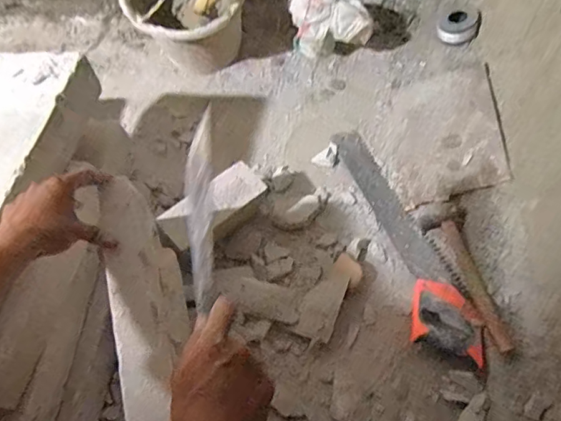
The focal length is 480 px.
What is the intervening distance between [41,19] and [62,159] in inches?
30.28

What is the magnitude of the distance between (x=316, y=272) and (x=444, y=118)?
433 millimetres

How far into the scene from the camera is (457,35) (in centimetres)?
111.7

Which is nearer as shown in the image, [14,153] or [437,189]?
[14,153]

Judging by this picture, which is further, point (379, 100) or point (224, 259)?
point (379, 100)

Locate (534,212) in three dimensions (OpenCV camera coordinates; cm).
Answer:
(42.2, 0.7, 80.3)

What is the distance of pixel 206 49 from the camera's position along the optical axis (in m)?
1.17

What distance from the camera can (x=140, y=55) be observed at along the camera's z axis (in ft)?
4.09

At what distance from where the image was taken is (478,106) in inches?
39.39

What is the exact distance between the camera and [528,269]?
31.21 inches

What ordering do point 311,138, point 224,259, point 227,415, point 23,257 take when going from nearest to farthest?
point 227,415 → point 23,257 → point 224,259 → point 311,138

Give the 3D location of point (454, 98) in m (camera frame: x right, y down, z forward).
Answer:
(0.368, -0.231, 1.047)

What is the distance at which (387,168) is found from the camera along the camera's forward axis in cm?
103.0

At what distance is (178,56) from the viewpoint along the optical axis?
3.910 feet

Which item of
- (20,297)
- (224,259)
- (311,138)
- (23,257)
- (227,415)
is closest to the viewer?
(227,415)

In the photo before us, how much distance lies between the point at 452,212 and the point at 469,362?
28.7cm

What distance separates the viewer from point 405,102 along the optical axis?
1.11 meters

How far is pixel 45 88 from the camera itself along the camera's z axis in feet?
2.50

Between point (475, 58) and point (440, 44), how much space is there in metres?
0.10

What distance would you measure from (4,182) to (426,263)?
0.70m

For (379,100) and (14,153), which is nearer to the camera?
(14,153)

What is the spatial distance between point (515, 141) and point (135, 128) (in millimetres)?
812

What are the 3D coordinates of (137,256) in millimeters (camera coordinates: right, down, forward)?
(-183, 62, 614)
